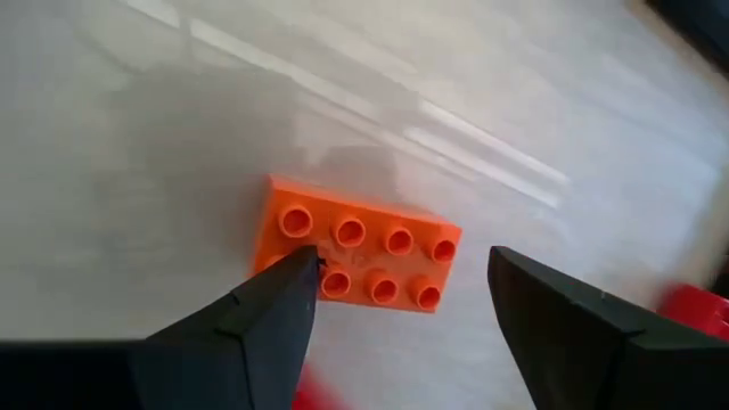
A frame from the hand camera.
farthest of the point at (320, 91) and the point at (256, 334): point at (320, 91)
nearer the camera, the point at (324, 350) or the orange eight-stud block seen at (377, 246): orange eight-stud block seen at (377, 246)
shallower of the point at (507, 108) and the point at (219, 310): point at (219, 310)
lens-to-point at (501, 105) distance (cm): 13.6
depth at the point at (50, 210) (cm): 10.2
the point at (501, 105) ↔ the orange eight-stud block seen at (377, 246) distance (cm): 7.3
distance the point at (219, 310) to the point at (50, 210) (cm): 7.2
